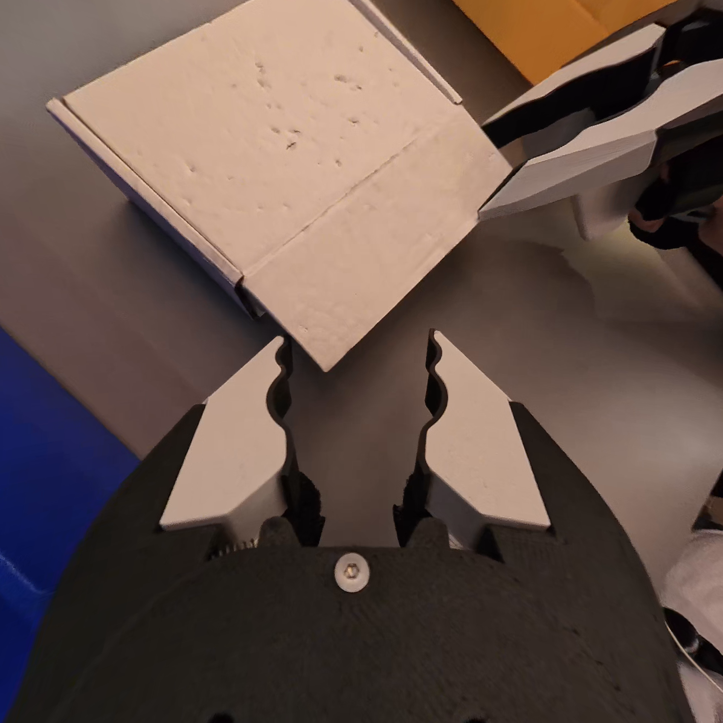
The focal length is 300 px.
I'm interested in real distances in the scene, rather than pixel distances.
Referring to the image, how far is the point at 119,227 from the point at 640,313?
1.151ft

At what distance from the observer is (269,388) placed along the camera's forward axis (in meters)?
0.097

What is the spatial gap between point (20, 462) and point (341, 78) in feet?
0.680

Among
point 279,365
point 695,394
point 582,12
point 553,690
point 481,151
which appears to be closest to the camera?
point 553,690

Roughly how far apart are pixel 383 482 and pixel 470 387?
0.331 feet

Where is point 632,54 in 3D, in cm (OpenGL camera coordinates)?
(12.7, 14.4, -14.2)

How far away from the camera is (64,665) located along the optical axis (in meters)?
0.044

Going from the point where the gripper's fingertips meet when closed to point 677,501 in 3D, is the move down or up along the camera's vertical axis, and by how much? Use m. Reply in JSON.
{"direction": "down", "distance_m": 0.109}

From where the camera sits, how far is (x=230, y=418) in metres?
0.086

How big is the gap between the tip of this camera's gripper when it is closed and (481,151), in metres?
0.114

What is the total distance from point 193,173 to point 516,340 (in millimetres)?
202

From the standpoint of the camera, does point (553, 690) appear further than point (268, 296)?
No

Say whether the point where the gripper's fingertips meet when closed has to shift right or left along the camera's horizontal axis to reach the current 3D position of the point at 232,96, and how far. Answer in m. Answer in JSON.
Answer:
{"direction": "left", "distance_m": 0.057}

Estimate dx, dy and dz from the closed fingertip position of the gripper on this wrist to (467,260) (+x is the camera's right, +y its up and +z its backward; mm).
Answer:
(74, 55, -55)

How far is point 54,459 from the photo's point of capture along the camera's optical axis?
114mm

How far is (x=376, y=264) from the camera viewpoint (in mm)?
137

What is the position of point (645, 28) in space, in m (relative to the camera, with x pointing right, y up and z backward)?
(0.138, 0.162, -0.147)

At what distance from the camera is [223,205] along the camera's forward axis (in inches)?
4.95

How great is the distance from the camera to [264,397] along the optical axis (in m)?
0.093

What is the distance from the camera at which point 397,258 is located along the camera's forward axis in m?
0.140

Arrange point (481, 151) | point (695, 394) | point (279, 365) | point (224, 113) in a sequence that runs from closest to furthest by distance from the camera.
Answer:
1. point (279, 365)
2. point (224, 113)
3. point (481, 151)
4. point (695, 394)

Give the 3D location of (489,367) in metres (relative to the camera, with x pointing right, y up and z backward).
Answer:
(0.084, -0.004, -0.198)

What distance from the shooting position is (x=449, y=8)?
0.242 meters

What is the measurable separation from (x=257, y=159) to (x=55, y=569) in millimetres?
157

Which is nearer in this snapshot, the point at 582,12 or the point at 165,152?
the point at 165,152

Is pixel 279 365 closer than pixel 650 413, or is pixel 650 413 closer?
pixel 279 365
